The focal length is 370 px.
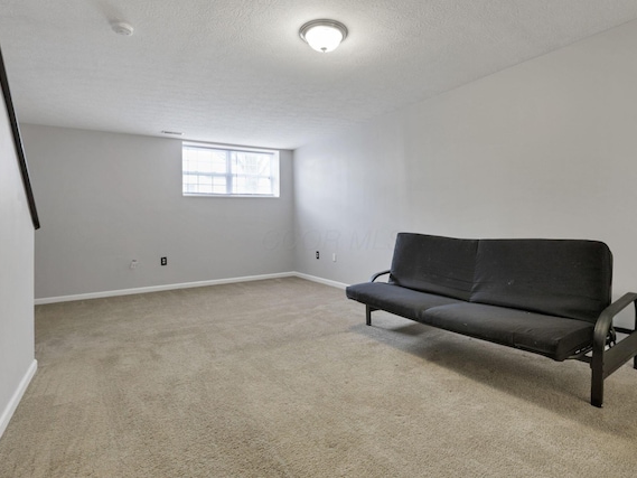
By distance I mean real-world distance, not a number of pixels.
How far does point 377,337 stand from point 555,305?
1328 mm

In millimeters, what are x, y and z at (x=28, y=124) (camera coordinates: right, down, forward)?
(-3473, -1371, 4533)

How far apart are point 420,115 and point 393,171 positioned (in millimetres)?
680

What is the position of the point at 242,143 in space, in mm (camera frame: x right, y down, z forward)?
(-1190, -1499, 5814)

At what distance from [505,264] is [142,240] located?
4644 millimetres

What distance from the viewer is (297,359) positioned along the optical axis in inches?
103

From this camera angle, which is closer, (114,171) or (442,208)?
(442,208)

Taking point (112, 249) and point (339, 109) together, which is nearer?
point (339, 109)

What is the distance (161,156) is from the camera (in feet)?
17.5

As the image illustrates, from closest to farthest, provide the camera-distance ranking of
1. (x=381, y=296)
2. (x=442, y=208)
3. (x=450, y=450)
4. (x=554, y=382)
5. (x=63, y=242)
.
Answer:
(x=450, y=450), (x=554, y=382), (x=381, y=296), (x=442, y=208), (x=63, y=242)

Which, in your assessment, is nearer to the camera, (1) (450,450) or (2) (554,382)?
(1) (450,450)

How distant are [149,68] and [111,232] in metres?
2.82

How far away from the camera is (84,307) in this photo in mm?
4394

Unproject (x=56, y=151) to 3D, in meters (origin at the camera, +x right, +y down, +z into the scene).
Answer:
(-3.26, -1.09, 4.70)

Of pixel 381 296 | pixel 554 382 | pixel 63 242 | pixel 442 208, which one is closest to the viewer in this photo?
pixel 554 382

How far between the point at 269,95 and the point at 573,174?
2.72 meters

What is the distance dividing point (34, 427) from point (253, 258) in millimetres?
4301

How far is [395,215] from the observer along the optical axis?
419 cm

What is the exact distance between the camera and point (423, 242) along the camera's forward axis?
332 cm

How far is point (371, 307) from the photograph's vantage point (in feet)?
10.7

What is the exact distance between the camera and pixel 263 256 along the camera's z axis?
6162 millimetres

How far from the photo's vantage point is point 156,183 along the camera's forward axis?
5.31 metres

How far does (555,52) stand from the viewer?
2.67 metres
